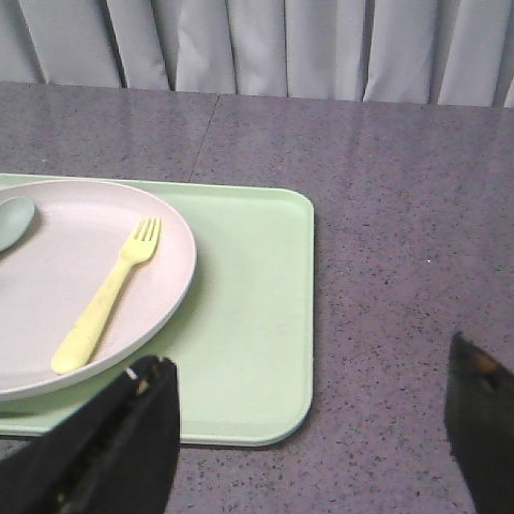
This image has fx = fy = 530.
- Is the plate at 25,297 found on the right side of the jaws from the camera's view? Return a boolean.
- false
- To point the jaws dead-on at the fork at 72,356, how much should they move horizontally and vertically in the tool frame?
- 15.2cm to the left and 11.9cm down
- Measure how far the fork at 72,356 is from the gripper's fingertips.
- 27.9cm
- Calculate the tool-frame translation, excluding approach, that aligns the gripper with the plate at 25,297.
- 20.7cm to the left and 10.3cm down
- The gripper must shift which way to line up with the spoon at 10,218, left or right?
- left
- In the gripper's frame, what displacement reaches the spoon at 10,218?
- 24.5cm to the left, 6.4cm down and 32.1cm forward
